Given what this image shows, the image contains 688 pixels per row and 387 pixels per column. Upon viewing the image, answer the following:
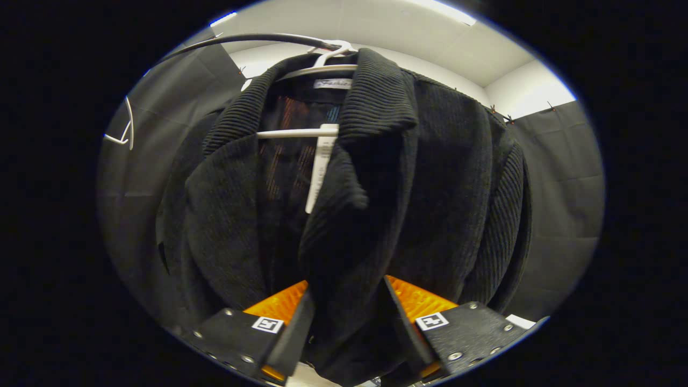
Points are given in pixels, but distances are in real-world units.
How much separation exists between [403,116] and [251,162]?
10.8 centimetres

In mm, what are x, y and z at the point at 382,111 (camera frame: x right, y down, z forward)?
(21, -55, 84)

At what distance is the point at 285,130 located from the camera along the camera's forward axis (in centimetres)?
13.1

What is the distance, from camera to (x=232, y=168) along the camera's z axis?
102 mm

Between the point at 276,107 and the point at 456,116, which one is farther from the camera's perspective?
the point at 276,107

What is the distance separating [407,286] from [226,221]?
0.137 metres

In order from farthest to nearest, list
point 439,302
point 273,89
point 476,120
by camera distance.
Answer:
point 273,89 → point 476,120 → point 439,302

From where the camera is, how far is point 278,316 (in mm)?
65

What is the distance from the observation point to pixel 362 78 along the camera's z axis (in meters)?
0.087

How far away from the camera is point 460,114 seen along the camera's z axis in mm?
99

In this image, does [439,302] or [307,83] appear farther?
[307,83]

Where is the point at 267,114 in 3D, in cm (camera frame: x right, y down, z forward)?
(-8.0, -9.6, 14.5)

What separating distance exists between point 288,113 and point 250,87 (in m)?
0.056

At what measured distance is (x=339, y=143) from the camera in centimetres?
8.4

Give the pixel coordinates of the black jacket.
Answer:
(344,215)

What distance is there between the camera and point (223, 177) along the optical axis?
0.098 meters

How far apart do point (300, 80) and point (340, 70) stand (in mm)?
48

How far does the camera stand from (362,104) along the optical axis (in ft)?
0.275
